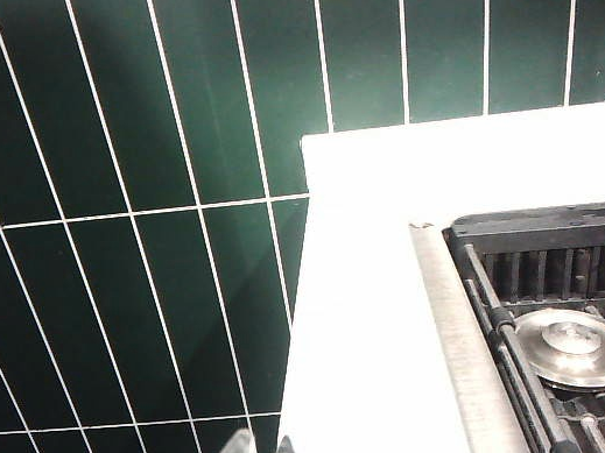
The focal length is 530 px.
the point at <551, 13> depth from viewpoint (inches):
19.4
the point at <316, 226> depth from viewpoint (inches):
18.8
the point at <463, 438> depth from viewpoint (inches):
9.2
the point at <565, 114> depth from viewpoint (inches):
20.3
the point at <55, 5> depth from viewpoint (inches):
20.2
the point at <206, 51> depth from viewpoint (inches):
20.6
